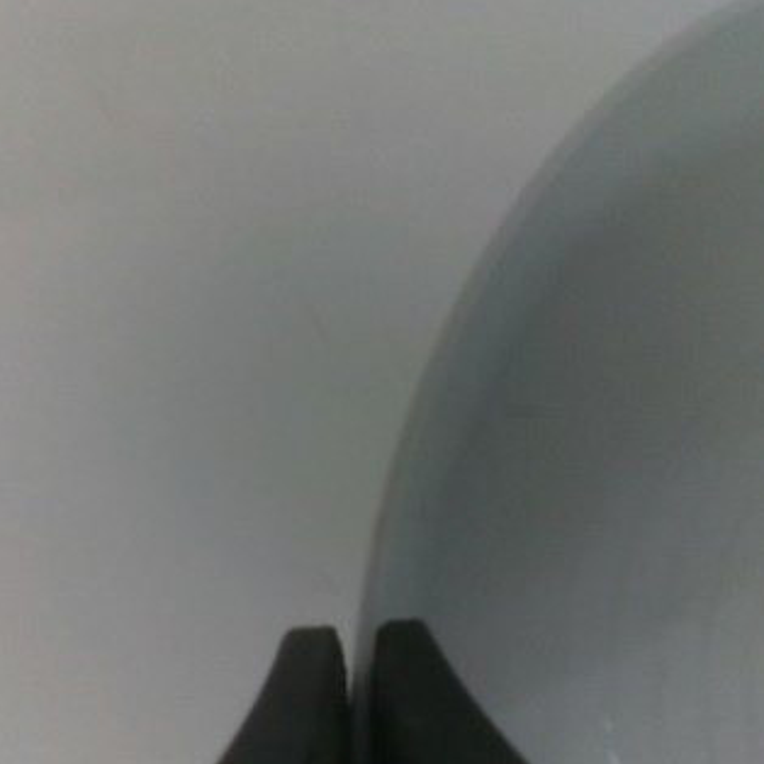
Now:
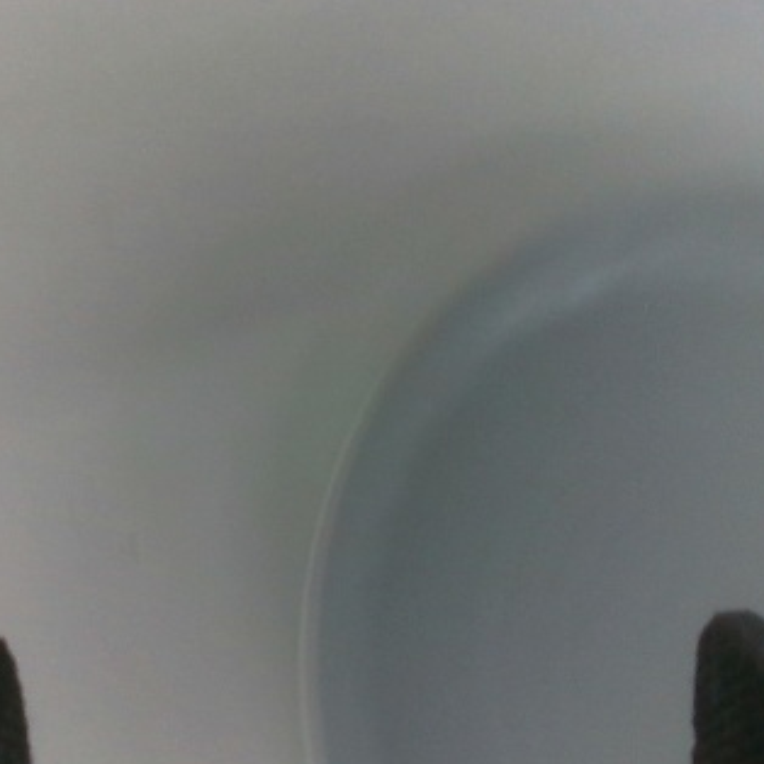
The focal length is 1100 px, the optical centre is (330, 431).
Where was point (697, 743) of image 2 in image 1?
on the gripper
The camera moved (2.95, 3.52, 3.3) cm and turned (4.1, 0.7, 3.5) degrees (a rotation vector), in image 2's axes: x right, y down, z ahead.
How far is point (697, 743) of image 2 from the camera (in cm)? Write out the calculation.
Match in image 1: it moves with the camera, so can't triangulate
Estimated depth ≈ 11.9 cm
